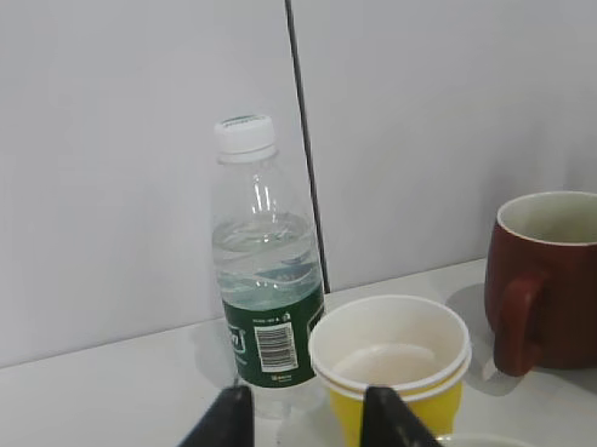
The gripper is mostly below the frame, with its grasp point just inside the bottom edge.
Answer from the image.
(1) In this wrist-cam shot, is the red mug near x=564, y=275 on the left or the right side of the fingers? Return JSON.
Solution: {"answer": "right"}
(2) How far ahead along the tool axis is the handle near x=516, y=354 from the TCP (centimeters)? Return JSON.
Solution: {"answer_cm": 18.9}
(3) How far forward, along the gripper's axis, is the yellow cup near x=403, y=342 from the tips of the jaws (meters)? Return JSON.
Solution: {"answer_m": 0.171}
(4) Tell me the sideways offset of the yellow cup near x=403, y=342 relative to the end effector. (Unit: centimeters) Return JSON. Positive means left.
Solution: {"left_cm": -5.3}
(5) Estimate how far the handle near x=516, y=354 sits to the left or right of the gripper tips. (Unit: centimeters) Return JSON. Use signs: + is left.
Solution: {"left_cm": -11.8}
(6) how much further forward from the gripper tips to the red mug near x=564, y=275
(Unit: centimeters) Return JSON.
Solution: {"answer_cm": 20.4}
